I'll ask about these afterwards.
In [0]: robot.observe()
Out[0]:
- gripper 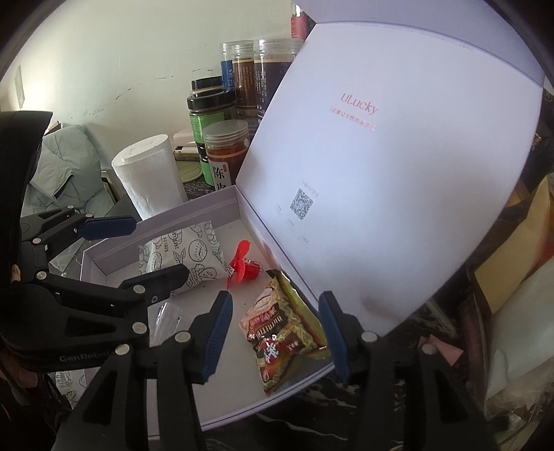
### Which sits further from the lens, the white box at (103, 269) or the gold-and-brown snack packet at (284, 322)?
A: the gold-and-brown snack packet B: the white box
B

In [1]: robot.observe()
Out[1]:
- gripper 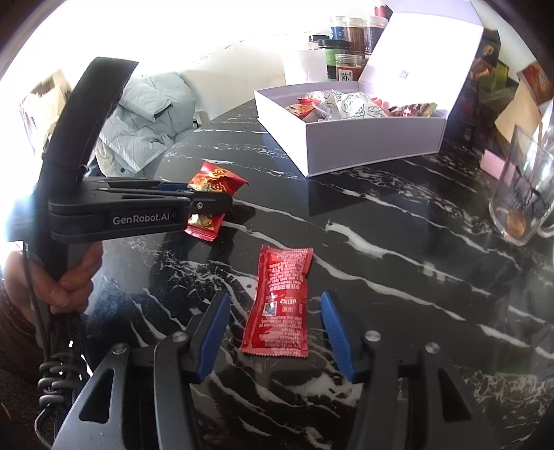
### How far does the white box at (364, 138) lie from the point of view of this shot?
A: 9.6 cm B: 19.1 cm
B

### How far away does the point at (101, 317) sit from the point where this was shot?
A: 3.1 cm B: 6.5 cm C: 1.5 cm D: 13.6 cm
D

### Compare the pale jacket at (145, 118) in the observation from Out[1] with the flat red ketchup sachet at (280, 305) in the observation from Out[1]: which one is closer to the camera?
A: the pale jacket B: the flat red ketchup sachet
B

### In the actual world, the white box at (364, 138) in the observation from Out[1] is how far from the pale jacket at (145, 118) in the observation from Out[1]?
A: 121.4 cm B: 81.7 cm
B

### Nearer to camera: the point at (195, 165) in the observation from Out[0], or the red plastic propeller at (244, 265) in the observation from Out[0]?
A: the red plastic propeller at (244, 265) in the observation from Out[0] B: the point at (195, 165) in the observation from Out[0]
A

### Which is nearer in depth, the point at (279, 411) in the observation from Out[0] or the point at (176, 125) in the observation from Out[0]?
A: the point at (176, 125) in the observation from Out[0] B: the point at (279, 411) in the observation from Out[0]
B

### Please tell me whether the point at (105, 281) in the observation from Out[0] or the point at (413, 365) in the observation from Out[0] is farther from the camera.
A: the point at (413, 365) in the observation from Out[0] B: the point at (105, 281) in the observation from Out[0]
B

